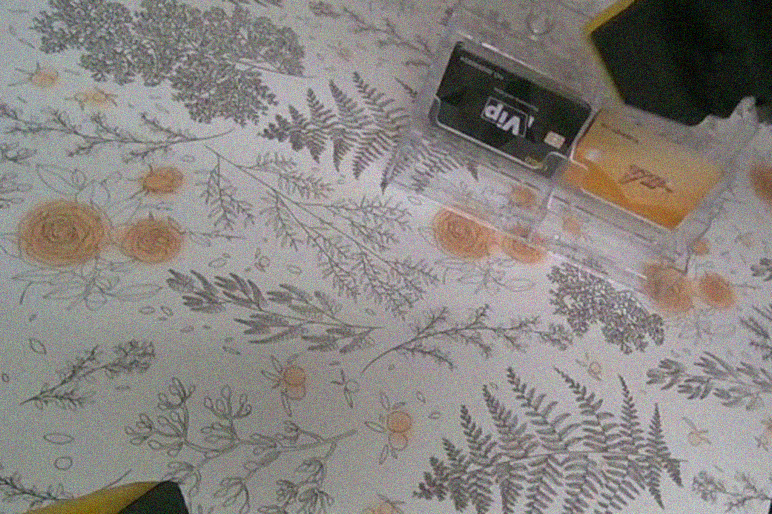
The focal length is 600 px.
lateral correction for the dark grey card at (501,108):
right
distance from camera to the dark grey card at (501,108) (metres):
0.36
